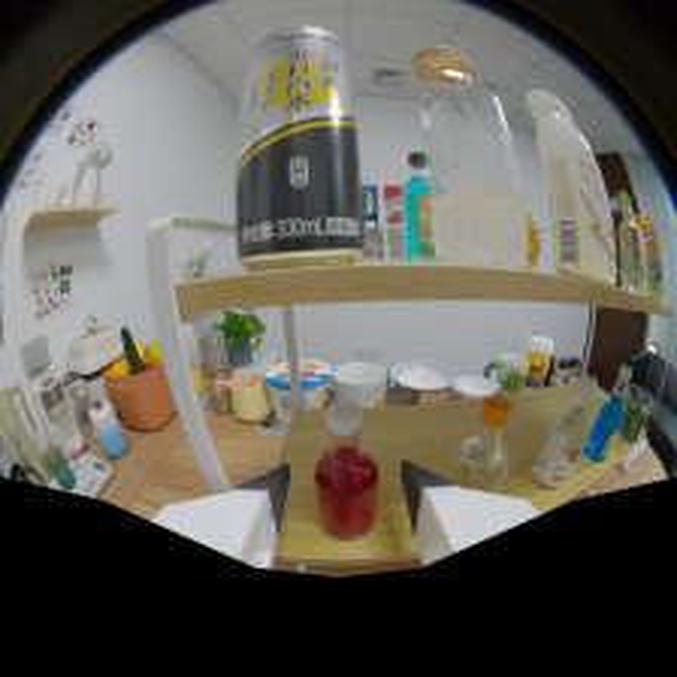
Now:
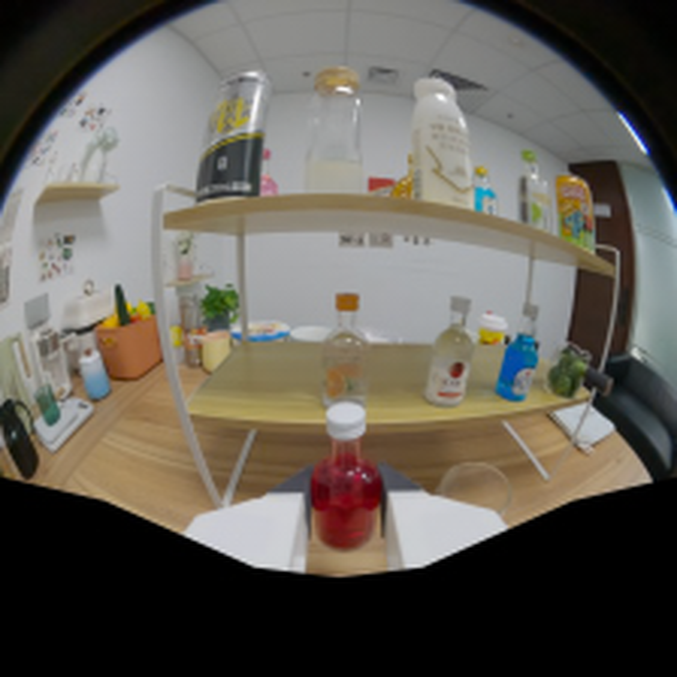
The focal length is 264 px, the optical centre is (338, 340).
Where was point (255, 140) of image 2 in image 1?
[349, 135]
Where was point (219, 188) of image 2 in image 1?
[295, 229]
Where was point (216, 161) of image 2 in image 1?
[282, 167]
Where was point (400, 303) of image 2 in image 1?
[425, 316]
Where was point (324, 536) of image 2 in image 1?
on the gripper
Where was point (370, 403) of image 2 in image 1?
hidden
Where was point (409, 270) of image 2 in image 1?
hidden
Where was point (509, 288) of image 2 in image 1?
hidden
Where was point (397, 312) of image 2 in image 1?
[422, 325]
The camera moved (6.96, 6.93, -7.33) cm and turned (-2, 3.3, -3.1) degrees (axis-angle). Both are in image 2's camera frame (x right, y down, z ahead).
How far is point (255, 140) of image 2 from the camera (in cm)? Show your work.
Match in image 1: (349, 135)
Lens distortion: too large to triangulate
Depth by eye ≈ 15.4 cm
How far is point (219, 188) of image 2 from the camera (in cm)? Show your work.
Match in image 1: (295, 229)
Lens distortion: too large to triangulate
Depth by eye ≈ 15.4 cm
